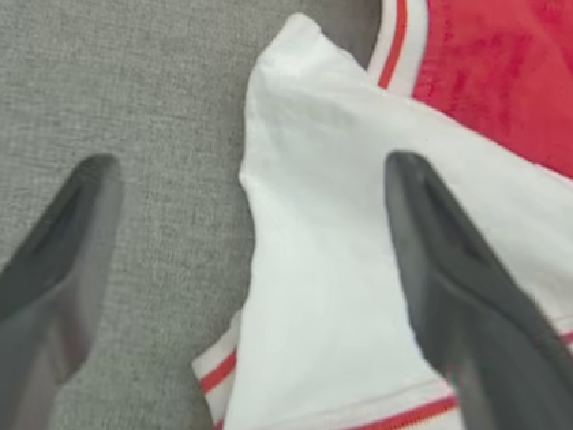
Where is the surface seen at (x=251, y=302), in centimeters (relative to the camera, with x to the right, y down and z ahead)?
(-1.0, 2.3, 18.4)

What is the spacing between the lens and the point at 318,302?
0.619 feet

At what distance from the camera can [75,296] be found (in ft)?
0.27

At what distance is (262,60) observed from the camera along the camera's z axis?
18.8cm

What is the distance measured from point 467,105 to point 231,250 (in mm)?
84

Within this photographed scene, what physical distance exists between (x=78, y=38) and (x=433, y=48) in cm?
10.8

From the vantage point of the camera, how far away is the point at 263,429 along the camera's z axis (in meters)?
0.17

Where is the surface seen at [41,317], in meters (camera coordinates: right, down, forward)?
(-0.028, 0.012, 0.077)

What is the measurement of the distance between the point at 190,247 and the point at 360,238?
0.05 m

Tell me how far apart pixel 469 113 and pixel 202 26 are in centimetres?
8.8

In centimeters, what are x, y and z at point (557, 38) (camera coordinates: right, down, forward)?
(9.6, -6.3, 24.0)

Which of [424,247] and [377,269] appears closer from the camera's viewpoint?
[424,247]

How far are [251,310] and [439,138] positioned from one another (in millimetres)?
70

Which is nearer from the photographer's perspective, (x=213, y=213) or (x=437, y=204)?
(x=437, y=204)

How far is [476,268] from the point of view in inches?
3.22

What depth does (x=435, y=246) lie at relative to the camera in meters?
0.09

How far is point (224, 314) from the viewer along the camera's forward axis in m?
0.19

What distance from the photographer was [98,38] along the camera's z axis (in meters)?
0.20

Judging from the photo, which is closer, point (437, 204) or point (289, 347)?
point (437, 204)

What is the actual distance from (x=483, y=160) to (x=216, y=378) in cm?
9.3

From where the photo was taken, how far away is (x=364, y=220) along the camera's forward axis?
193 millimetres
